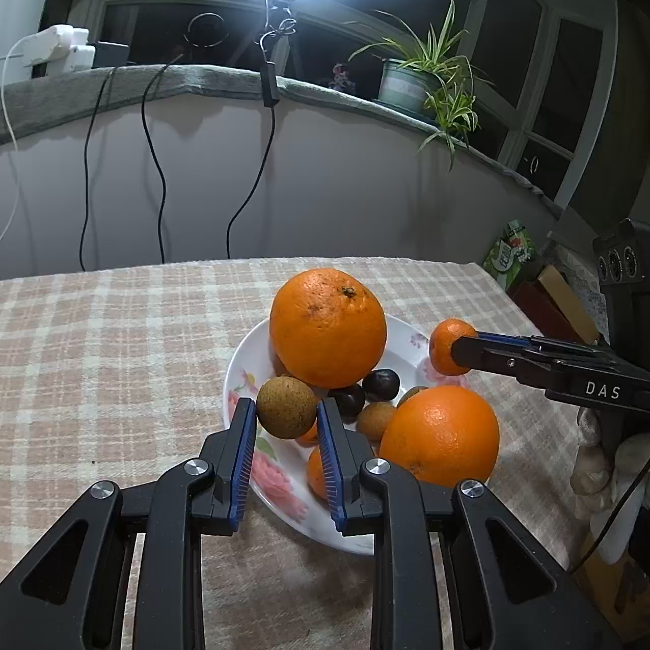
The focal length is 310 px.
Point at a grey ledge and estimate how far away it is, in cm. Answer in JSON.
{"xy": [135, 92], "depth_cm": 27.3}
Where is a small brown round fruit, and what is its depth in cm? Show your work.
Pixel: (287, 407)
Edge pixels: (273, 435), (300, 380)
Apparent span = sqrt((300 - 273)^2 + (435 - 380)^2) = 61 px
Real span: about 2.4 cm
Distance = focal length * real span / apparent span = 310 * 2.4 / 61 = 12.2 cm
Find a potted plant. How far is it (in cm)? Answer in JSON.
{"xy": [415, 81], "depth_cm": 41.0}
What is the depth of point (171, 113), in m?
0.316
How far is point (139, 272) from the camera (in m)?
0.267
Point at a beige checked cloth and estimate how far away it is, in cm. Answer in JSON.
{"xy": [63, 376], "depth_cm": 17.2}
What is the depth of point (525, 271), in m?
0.687
